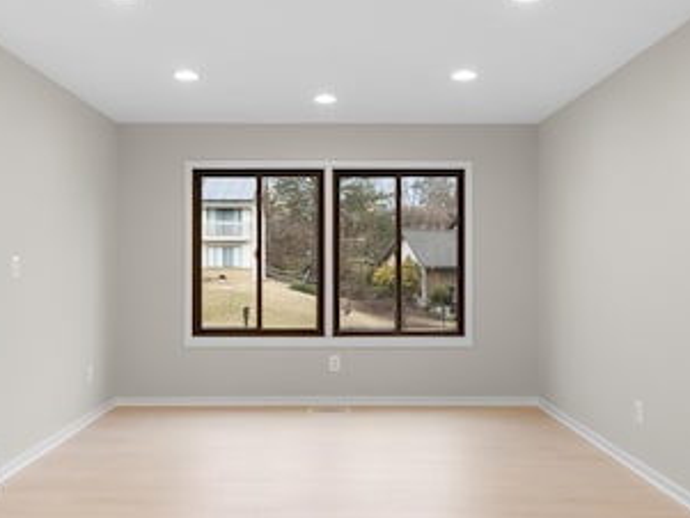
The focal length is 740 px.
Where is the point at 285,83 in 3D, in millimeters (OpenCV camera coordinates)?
(-409, -1200, 5088)

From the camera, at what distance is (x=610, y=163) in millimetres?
4888

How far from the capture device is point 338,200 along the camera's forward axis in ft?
21.5

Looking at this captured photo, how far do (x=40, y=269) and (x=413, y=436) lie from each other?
2.80m

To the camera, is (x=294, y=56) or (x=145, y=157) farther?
(x=145, y=157)

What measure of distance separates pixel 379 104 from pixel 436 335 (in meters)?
2.10

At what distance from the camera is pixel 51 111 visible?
498 centimetres

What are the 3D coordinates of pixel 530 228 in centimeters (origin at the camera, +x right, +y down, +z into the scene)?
(162, -27, 651)

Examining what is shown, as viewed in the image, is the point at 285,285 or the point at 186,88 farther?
the point at 285,285

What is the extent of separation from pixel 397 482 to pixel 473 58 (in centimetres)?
253

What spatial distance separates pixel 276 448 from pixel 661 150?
3.02m

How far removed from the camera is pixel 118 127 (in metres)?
6.39

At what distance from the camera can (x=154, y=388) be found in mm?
6425

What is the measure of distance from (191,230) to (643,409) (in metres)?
3.89

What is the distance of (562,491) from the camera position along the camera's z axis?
407cm

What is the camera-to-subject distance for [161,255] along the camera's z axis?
21.1 ft

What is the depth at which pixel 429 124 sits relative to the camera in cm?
647

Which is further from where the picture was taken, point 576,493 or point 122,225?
point 122,225

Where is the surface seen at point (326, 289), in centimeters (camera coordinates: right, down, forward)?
(-16, 27, 653)

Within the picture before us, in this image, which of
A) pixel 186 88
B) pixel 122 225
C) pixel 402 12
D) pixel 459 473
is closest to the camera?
pixel 402 12

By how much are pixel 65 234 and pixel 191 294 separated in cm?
148

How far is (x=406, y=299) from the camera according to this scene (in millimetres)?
6635

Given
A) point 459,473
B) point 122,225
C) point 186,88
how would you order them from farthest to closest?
point 122,225
point 186,88
point 459,473
